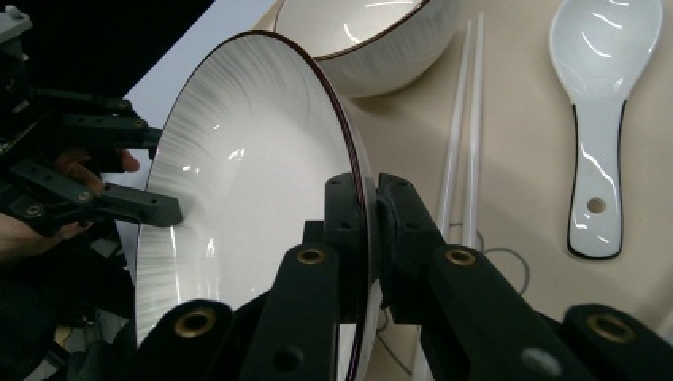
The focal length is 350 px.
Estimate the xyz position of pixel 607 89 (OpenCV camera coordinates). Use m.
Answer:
(0.122, -0.046, 0.153)

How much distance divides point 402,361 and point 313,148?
0.345 feet

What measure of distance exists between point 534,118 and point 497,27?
0.243 feet

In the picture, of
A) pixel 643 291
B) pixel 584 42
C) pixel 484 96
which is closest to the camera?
pixel 643 291

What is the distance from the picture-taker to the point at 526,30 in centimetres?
20.0

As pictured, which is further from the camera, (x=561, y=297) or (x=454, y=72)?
(x=454, y=72)

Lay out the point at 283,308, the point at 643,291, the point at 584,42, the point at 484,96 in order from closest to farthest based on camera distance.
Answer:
the point at 283,308
the point at 643,291
the point at 584,42
the point at 484,96

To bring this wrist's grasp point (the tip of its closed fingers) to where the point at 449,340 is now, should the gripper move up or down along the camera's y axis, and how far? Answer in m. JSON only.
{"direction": "down", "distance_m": 0.018}

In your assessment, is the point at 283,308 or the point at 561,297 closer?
the point at 283,308

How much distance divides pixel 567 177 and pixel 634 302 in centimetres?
5.6

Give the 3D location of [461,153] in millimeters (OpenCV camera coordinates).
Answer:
(68, -21, 186)

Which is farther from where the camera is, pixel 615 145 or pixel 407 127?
pixel 407 127

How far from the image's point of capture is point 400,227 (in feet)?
0.263

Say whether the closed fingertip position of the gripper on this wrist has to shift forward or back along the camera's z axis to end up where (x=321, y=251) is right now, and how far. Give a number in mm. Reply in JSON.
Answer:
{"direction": "back", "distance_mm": 39}

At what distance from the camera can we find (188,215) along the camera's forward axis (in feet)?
0.683

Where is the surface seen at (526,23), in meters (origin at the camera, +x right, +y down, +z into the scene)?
(0.113, -0.100, 0.202)

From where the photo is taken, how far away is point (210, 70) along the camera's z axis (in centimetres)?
18.7

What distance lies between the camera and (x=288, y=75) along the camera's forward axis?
158 mm

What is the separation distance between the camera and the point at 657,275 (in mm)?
125

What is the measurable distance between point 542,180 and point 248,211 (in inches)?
5.85

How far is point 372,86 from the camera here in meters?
0.195

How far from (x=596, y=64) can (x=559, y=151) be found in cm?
4.4

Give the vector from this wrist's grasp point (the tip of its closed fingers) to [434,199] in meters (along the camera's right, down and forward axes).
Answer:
(0.043, -0.004, 0.070)

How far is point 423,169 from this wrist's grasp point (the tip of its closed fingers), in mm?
93

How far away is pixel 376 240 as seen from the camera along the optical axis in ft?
0.292

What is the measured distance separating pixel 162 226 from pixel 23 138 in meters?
0.091

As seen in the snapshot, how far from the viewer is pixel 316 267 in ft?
0.225
